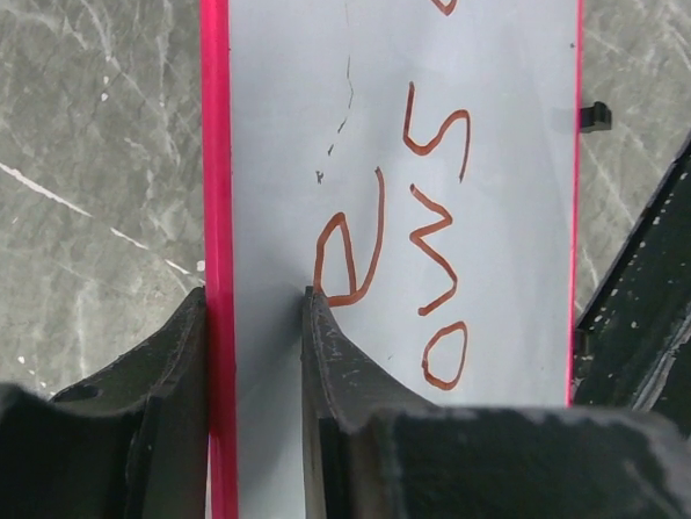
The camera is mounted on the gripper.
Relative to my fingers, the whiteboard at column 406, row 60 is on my right.
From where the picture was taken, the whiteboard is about 18.2cm away.
